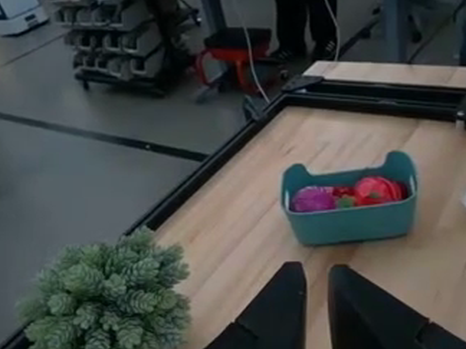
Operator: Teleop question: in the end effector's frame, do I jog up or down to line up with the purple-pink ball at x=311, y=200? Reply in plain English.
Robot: In the gripper's frame, pointing straight at the purple-pink ball at x=311, y=200 requires the gripper to move down.
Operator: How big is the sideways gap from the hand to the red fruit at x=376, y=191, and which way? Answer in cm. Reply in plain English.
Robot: Lining my fingers up with the red fruit at x=376, y=191 takes a sideways move of 10.6 centimeters to the right.
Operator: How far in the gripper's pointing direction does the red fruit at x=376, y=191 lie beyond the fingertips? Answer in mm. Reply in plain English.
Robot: The approach depth from the fingertips to the red fruit at x=376, y=191 is about 408 millimeters.
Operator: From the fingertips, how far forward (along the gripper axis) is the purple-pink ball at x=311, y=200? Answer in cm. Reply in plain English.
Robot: In the gripper's forward direction, the gap from the tips to the purple-pink ball at x=311, y=200 measures 41.9 centimeters.
